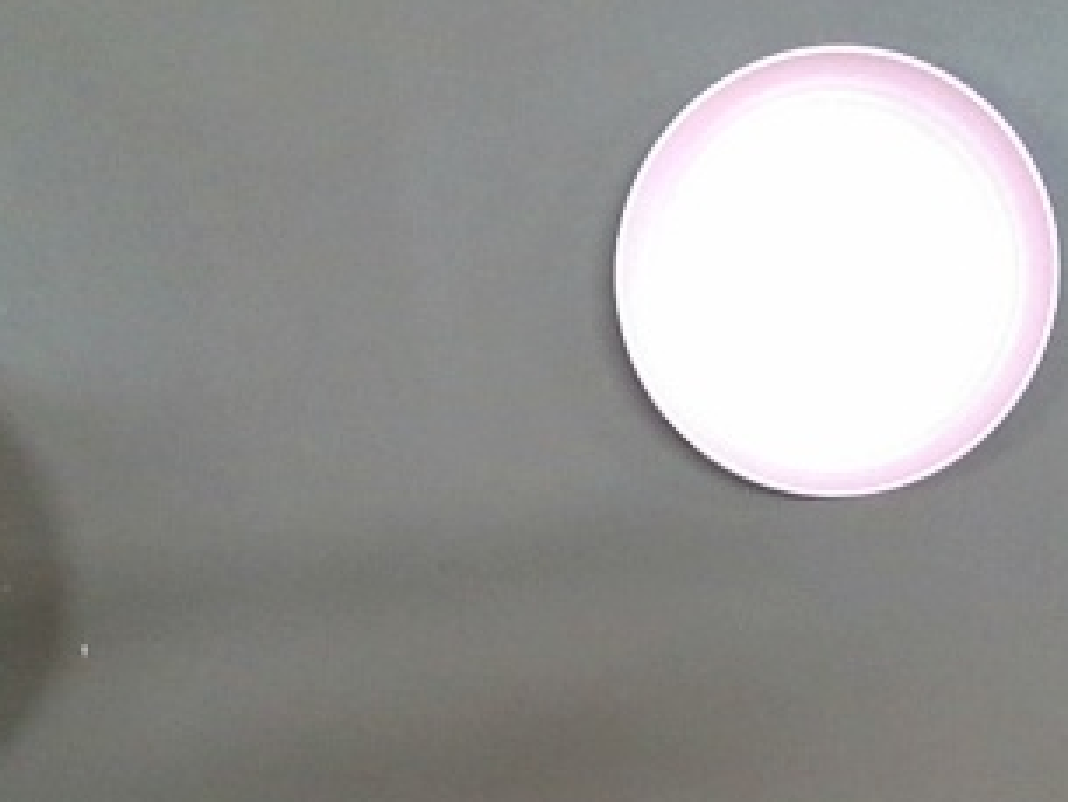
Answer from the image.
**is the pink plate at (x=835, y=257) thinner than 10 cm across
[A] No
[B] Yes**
A

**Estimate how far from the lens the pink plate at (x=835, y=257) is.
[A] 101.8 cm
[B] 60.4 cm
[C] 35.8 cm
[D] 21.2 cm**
B

